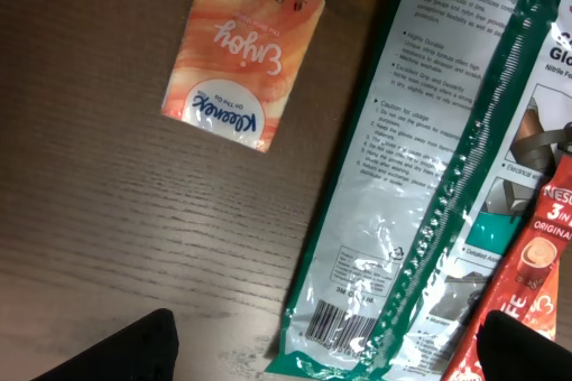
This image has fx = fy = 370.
Would lining up on the teal packet at column 400, row 258 mean heading right? True or false? true
How far in front of the tool tip does the teal packet at column 400, row 258 sit along the approach axis, ignoring sideways offset, in m? 0.096 m
